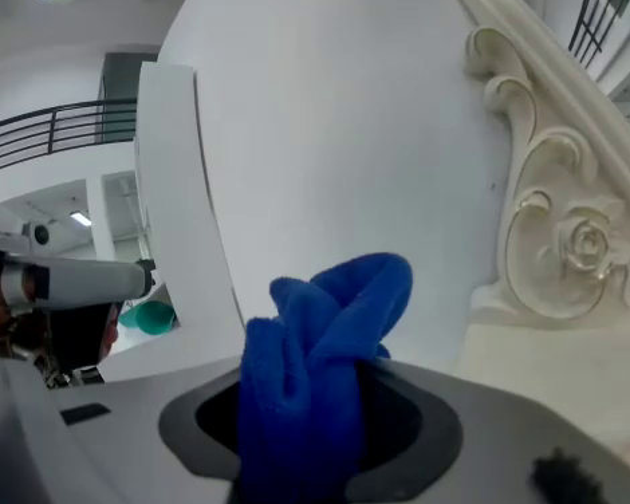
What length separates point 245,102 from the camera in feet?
1.497

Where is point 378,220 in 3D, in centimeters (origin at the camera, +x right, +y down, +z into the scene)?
(9.8, -4.9, 30.1)

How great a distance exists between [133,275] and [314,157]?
33.5 cm

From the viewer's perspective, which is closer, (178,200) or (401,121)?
(401,121)

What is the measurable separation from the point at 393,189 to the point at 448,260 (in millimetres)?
124

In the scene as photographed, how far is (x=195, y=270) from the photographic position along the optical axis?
0.716m

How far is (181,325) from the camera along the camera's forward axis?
664mm

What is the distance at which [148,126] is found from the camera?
1.905 ft

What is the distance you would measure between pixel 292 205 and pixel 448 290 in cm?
33.3

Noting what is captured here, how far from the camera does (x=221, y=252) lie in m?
0.794

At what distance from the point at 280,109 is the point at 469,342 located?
526mm

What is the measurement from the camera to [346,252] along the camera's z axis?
1.185ft

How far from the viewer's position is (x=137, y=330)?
65.8 cm

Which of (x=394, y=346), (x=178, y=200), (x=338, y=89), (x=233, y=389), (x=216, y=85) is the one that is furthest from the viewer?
(x=178, y=200)

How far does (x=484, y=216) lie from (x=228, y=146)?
0.677m

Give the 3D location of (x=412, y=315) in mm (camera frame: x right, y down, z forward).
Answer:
(154, 101, 295)

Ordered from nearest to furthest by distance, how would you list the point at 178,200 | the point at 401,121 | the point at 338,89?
the point at 401,121
the point at 338,89
the point at 178,200

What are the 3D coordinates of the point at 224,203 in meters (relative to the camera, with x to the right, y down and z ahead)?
(-0.327, -0.178, 0.684)

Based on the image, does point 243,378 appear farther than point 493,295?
No

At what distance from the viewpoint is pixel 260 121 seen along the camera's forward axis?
43.5 cm

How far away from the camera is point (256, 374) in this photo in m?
0.062

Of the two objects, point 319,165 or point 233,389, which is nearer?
point 233,389
